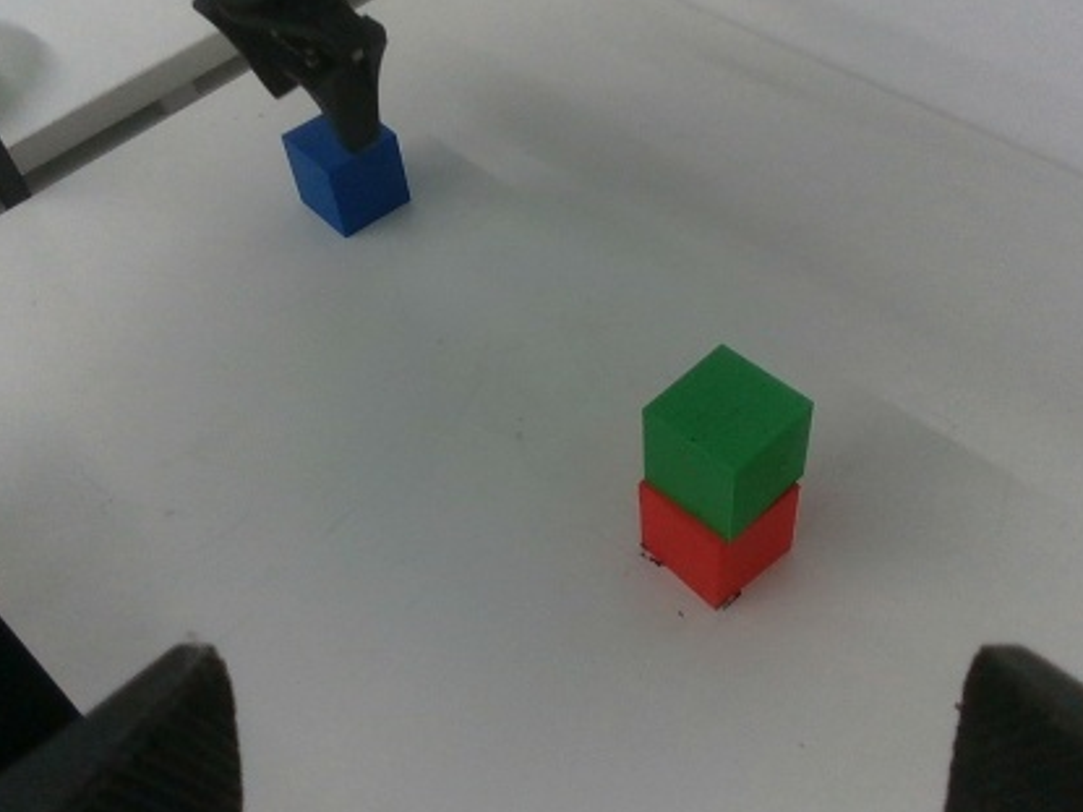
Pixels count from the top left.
To put the green cube seen at (729, 419) at the image centre by turning the camera, should the camera turn left or right?
=> Right
When handing tools across in bottom-to-top image order, which of the blue cube seen at (353, 186) or the red cube seen at (718, 565) passes over last?
=> The blue cube
Seen from behind a backlit sign showing this photo, does the red cube seen at (718, 565) appear to the right or left of the blue cube seen at (353, 186)?
=> Left
If you stood beside the camera facing the same way as the lens, which side is the red cube seen at (718, 565) on, left or right?
=> Right
Which way should the camera pan to push the green cube seen at (729, 419) out of the frame as quickly as possible: left or right?
=> Left
